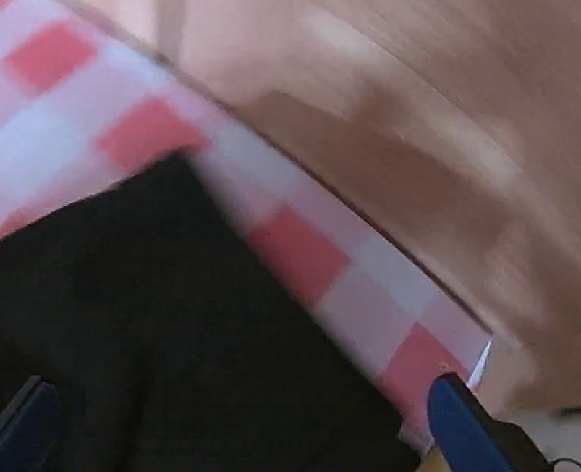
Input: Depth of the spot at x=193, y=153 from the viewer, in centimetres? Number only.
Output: 26.3
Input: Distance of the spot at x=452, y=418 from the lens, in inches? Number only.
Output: 3.8
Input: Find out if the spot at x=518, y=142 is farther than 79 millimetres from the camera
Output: Yep
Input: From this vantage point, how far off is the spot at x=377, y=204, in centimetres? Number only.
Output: 27.8
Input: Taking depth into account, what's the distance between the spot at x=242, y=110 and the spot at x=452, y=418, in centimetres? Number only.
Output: 23.9
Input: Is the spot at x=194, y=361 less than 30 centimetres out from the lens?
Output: Yep
